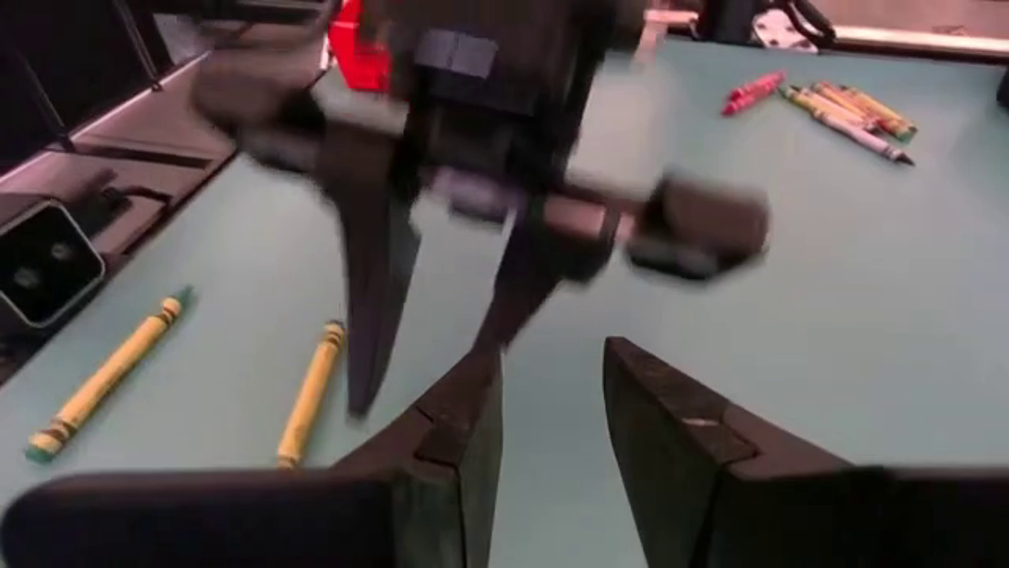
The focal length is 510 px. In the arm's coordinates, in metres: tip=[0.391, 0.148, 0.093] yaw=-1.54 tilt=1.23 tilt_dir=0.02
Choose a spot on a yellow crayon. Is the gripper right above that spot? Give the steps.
Yellow crayon: at (51, 439)
Spot straight below the gripper: (526, 554)
Gap right in the image ≈ -0.173 m
Gap up in the image ≈ 0.033 m
Image right, in the arm's axes = (cos(yaw), sin(yaw)) = (cos(-1.54), sin(-1.54)) = (0.031, -1.000)
Image up, in the arm's axes = (-sin(yaw), cos(yaw)) = (1.000, 0.031)
Move = gap right × image right + gap up × image up = -0.173 × (0.031, -1.000) + 0.033 × (1.000, 0.031) = (0.028, 0.174) m
Goal = tip + move = (0.391, 0.148) + (0.028, 0.174) = (0.419, 0.322) m
Length of the move = √(0.028² + 0.174²) = 0.176 m
Lined up (within 0.02 m)? 0.176 ≥ 0.02, so no
